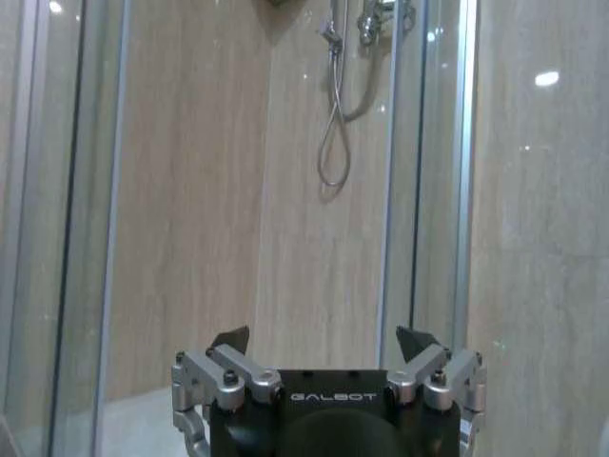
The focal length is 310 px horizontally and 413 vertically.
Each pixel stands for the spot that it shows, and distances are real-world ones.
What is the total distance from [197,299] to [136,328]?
230 millimetres

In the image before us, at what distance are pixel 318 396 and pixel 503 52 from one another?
3.475 feet

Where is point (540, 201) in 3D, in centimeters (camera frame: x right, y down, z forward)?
(63.6, -6.2, 83.4)

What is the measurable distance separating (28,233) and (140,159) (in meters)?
0.345

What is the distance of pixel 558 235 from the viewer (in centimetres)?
80.7

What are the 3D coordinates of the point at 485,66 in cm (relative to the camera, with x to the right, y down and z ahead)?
(53.3, -37.3, 91.7)

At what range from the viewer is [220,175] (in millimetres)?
1266

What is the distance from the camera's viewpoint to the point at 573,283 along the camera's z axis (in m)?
0.784

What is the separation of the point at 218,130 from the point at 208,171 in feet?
0.448

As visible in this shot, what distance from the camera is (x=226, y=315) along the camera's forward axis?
1296 millimetres

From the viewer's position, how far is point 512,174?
2.888ft

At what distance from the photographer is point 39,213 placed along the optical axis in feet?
2.558

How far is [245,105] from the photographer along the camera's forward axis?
134.9 centimetres

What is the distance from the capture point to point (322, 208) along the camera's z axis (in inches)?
51.45

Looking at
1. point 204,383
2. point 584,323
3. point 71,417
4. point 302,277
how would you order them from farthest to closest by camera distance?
point 302,277 → point 584,323 → point 71,417 → point 204,383

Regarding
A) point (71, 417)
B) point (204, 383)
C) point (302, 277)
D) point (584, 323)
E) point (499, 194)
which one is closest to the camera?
point (204, 383)

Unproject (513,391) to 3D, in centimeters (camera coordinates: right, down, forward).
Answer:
(57.9, 33.9, 85.8)

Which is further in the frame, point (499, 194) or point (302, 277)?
point (302, 277)

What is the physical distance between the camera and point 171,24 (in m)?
1.091

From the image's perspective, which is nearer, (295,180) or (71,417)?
(71,417)

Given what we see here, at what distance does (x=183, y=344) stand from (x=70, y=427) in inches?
20.80

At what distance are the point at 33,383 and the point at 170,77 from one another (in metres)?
0.802

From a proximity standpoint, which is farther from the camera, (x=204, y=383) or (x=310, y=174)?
(x=310, y=174)
